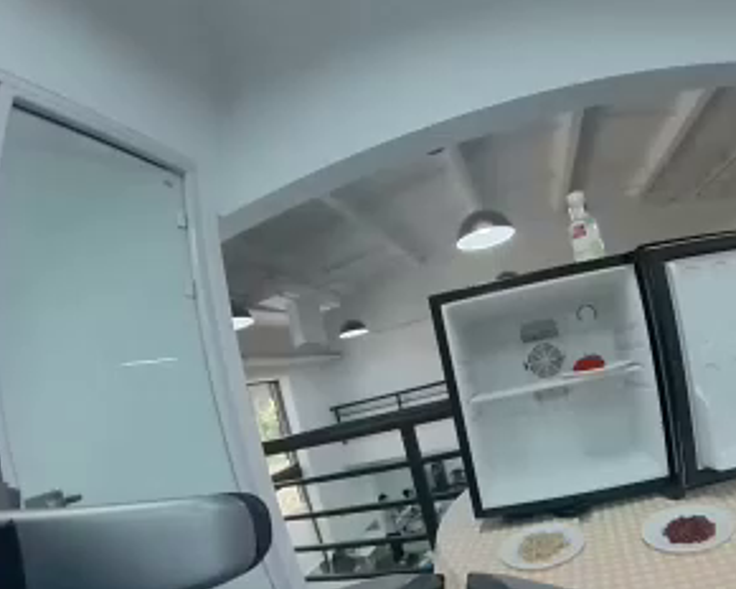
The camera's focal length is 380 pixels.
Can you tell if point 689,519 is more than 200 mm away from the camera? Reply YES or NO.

YES

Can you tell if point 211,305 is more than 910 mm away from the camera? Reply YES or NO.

YES

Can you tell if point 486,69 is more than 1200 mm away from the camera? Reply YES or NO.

YES

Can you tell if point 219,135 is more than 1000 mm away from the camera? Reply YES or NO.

YES

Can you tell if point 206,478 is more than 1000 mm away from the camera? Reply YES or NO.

YES

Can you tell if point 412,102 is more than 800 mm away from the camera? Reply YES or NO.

YES

